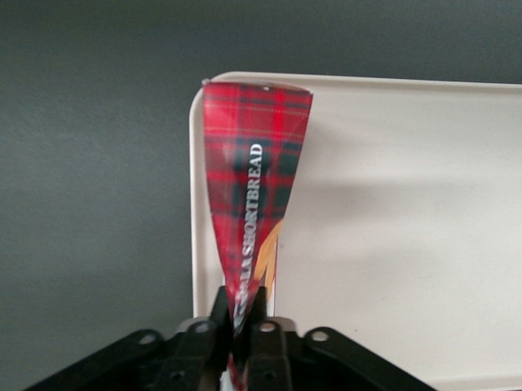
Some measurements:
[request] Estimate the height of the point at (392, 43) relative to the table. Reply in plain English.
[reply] It's 0.0 centimeters up.
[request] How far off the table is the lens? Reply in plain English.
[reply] It's 24.3 centimeters up.
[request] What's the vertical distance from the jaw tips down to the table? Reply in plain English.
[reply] The drop is 8.6 centimeters.
